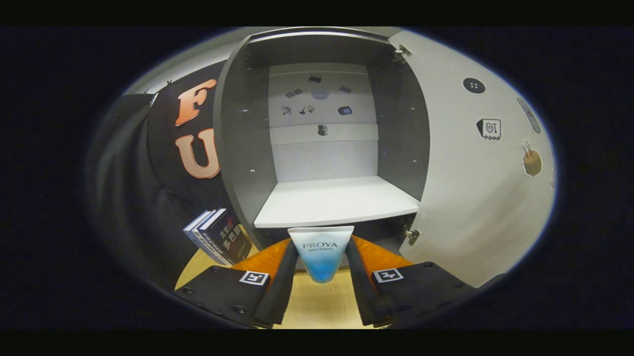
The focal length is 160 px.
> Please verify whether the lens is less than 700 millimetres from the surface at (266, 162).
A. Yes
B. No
A. Yes
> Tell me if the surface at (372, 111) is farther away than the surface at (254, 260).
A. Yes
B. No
A. Yes
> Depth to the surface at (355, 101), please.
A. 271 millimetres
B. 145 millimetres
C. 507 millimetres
C. 507 millimetres
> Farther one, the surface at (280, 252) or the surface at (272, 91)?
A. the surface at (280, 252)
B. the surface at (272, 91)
B. the surface at (272, 91)
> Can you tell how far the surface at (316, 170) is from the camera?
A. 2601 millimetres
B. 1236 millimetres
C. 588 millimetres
C. 588 millimetres
